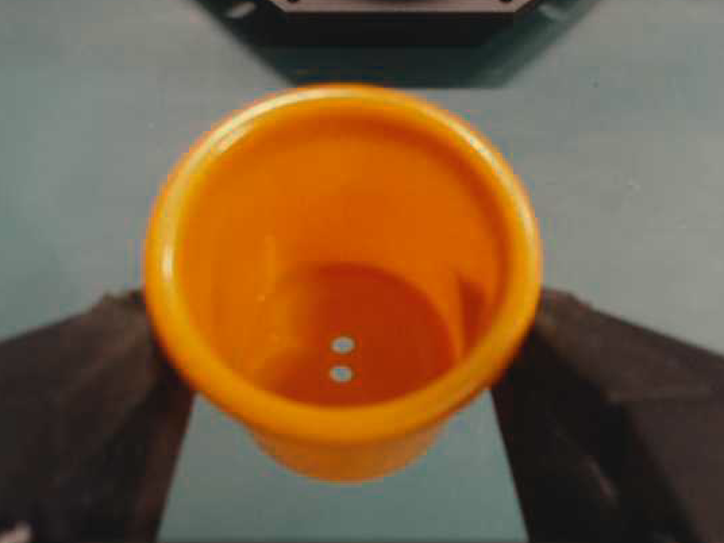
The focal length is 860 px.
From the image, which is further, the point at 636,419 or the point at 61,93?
the point at 61,93

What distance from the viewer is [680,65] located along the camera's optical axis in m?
0.32

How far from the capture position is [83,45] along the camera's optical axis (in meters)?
0.32

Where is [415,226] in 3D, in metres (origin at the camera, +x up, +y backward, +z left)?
(0.008, -0.151, -0.009)

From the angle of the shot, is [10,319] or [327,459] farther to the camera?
[10,319]

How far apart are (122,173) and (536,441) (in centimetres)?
19.9

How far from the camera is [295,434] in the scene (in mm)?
105

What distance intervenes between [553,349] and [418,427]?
20 mm

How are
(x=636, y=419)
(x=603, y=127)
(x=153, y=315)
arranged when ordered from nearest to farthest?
(x=636, y=419)
(x=153, y=315)
(x=603, y=127)

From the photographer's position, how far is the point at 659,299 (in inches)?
10.08

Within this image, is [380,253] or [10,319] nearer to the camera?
[380,253]

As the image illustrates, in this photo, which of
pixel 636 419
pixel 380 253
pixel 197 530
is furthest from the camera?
pixel 197 530

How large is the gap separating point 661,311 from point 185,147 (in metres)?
0.16

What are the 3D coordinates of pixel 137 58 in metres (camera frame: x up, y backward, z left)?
(0.079, -0.314, 0.083)

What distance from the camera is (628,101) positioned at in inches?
12.00

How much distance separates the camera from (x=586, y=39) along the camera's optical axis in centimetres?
32.4

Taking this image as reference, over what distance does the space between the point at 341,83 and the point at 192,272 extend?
19.7cm

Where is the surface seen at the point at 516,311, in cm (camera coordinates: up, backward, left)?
(-0.5, -11.6, -2.1)

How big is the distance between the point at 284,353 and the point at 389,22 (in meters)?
0.18

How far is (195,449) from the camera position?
22.6 cm

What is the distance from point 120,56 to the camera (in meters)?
0.32

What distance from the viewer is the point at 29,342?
0.10 m

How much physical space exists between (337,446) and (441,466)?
122 mm
